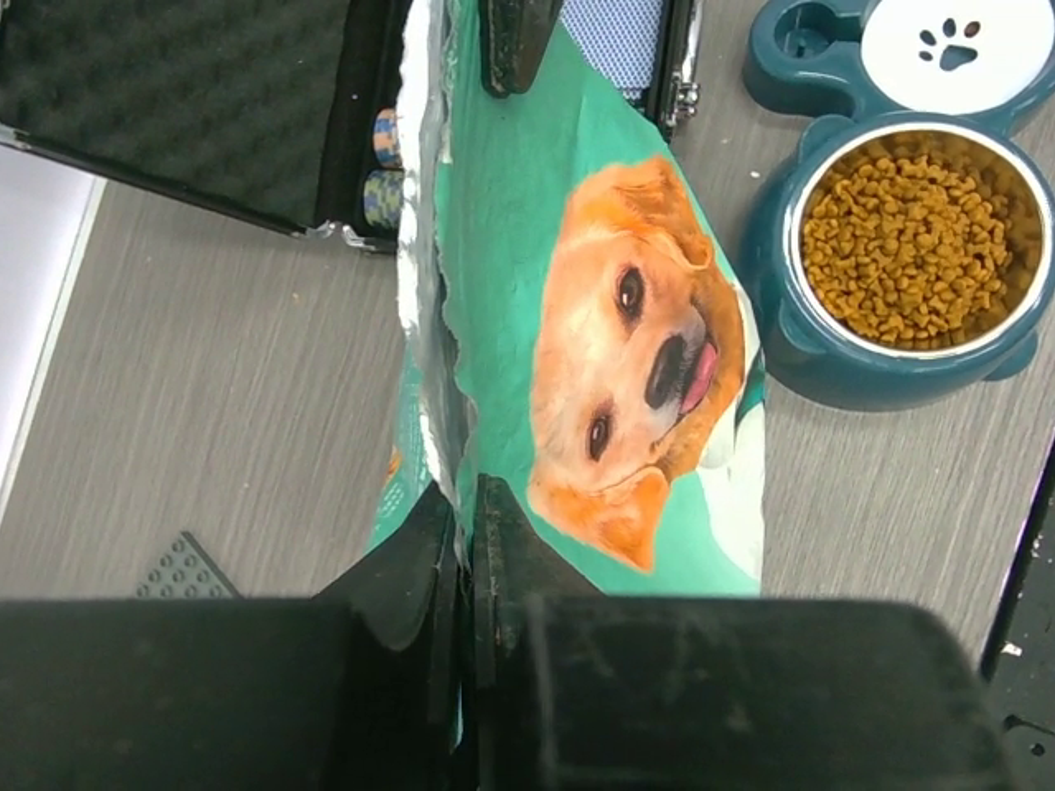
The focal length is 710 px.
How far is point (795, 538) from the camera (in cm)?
41.4
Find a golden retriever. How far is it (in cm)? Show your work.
Position in the image: (640, 336)
Edge pixels: (608, 555), (671, 164)
Size in pixels = √((671 − 608)² + (555 − 164)²) = 396 px
Actual size ≈ 10.8 cm
Depth = focal length × actual size / size in pixels = 710 × 10.8 / 396 = 19.4 cm
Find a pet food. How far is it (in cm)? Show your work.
Position in the image: (907, 256)
Edge pixels: (801, 252), (1011, 252)
Size in pixels = 1011 − 801 = 210 px
Actual size ≈ 10.0 cm
Depth = focal length × actual size / size in pixels = 710 × 10.0 / 210 = 33.8 cm
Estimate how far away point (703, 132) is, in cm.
45.2
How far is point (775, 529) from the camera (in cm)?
41.8
